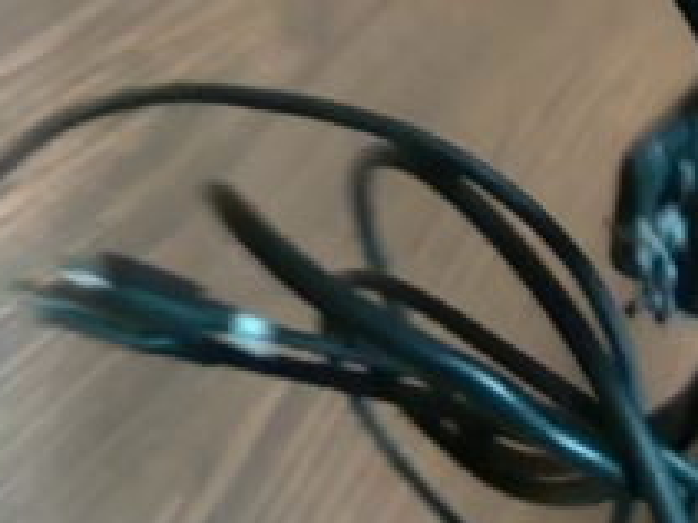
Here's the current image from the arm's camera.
If I'm looking through this camera, how far away is point 186,405?
=> Relative to the camera, point 186,405 sits at a depth of 16.2 inches.
Does the camera see point 666,34 at a greater distance than point 183,508?
=> yes
Checking: how far is point 259,67 from my camera right now?
=> The scene depth at point 259,67 is 18.7 inches.
From this vantage point, how far off is point 408,488?
=> In this image, the depth of point 408,488 is roughly 18.2 inches.
